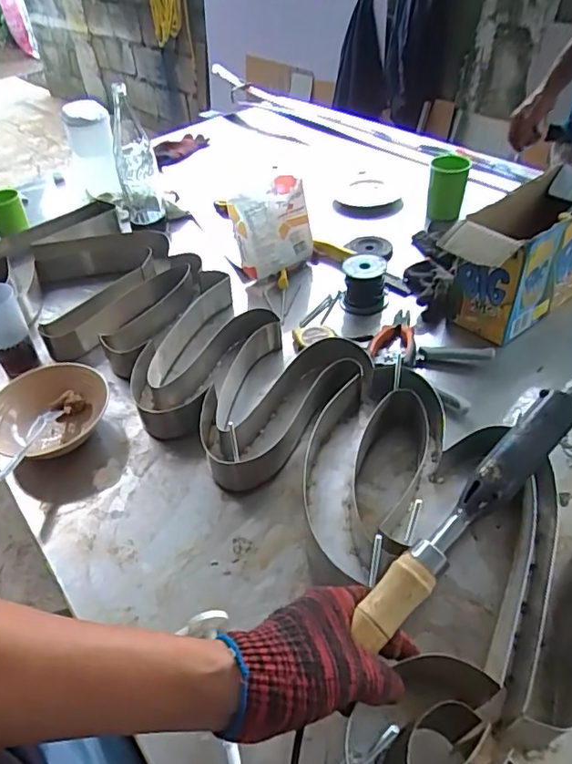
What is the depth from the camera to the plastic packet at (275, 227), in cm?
96.9
